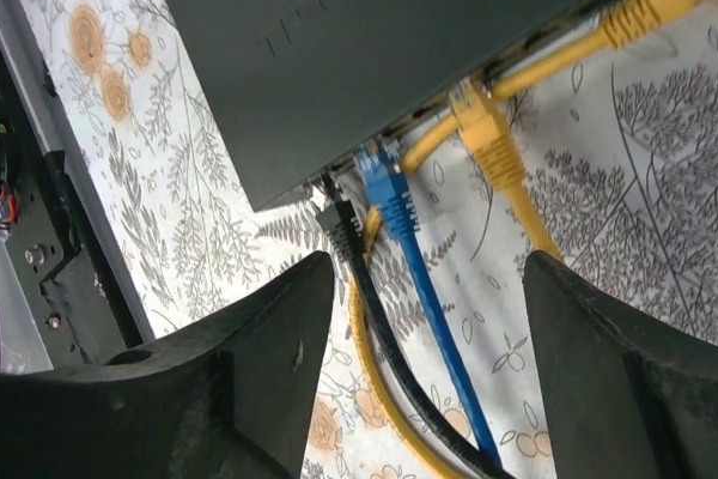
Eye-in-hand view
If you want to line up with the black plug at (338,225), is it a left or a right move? Left
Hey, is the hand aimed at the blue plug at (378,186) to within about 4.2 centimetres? Yes
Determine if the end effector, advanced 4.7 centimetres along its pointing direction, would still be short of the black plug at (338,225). No
